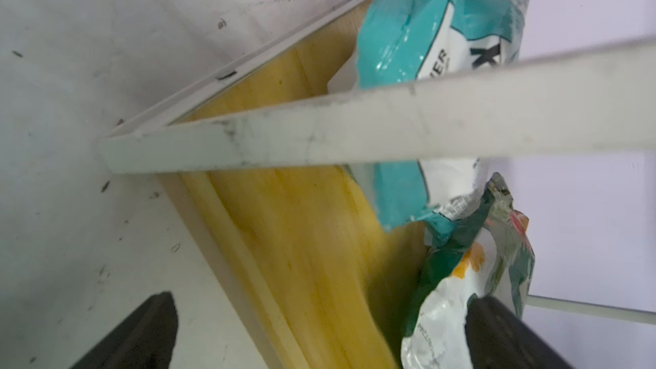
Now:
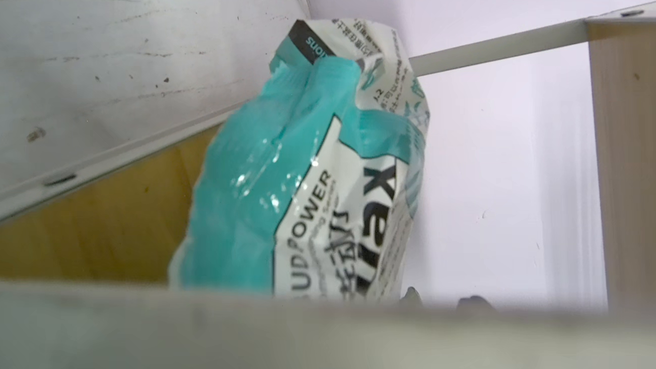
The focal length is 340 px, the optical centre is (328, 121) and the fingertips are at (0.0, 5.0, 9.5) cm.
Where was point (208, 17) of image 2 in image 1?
out of view
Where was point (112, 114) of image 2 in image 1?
[260, 12]
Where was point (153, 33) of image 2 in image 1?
out of view
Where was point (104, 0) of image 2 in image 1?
out of view
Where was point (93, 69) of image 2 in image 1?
out of view
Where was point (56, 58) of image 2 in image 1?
out of view
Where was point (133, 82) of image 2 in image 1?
out of view
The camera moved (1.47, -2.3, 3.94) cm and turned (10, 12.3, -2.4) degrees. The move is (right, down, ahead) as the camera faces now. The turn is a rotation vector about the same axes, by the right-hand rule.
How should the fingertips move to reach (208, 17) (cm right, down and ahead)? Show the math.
In image 1: out of view, so can't triangulate
Depth by eye ≈ 20.6 cm
Right of the camera ≈ -7.2 cm
Down from the camera ≈ -5.9 cm
From the fingertips = (right, down, depth) - fingertips = (-7.2, -5.9, 20.6) - (0.0, 5.0, 9.5) = (-7.2, -10.9, 11.1) cm
Between the fingers? no
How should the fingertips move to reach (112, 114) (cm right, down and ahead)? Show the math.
In image 1: (260, 12)
Lens distortion: small
Without the rotation = (260, 12) rotated by (-10, -12.3, 2.4) degrees = (188, 65)
Disparity in x = 188 - 112 = 76 px
Pixels from centre = 188 - 328 = -140 px
Depth = (focal length * move right - pixels from centre * move ahead) / disparity = (340 * 1.47 - (-140) * 3.94) / 76 = (499.8 - (-551.6)) / 76 = 1051.4 / 76 = 13.8 cm
Right of the camera = (x - centre x) * depth / focal length = (112 - 328) * 13.8 / 340 = -8.8 cm
Down from the camera = (y - centre y) * depth / focal length = (114 - 121) * 13.8 / 340 = -0.3 cm
From the fingertips = (right, down, depth) - fingertips = (-8.8, -0.3, 13.8) - (0.0, 5.0, 9.5) = (-8.8, -5.3, 4.3) cm
Between the fingers? no
